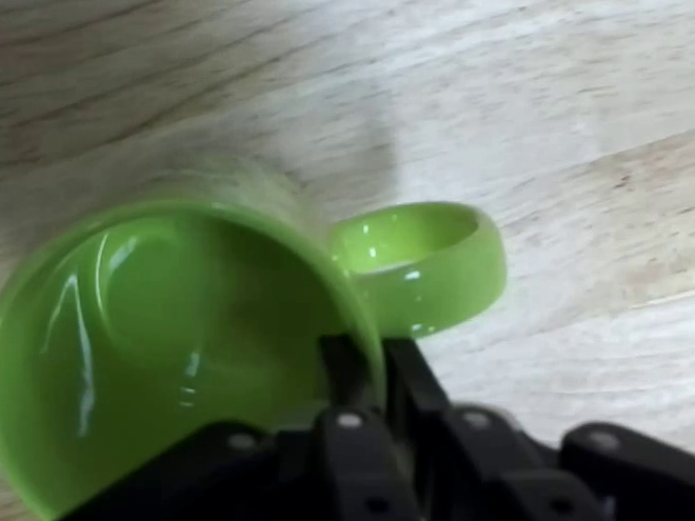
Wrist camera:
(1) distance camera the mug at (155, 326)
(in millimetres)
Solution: 237 mm
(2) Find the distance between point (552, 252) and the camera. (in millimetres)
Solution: 265 mm
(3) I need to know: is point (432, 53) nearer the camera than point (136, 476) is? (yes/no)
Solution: No
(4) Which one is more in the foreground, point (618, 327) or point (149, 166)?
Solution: Point (149, 166)
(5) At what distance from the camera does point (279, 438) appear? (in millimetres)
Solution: 128 mm
